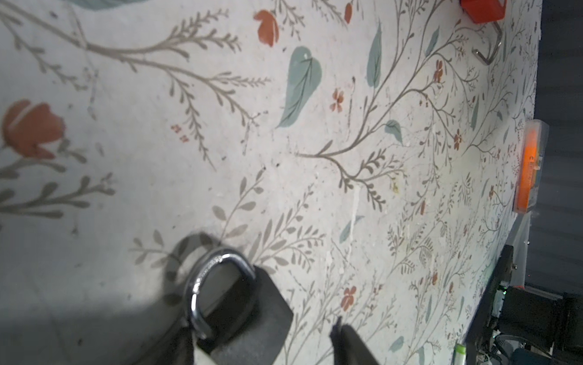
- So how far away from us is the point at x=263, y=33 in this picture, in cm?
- 10 cm
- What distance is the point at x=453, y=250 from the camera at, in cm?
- 31 cm
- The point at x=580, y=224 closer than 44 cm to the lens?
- nope
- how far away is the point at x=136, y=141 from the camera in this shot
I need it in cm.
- 8 cm
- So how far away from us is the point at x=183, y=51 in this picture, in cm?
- 8 cm
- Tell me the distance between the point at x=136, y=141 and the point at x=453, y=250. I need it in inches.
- 12 in
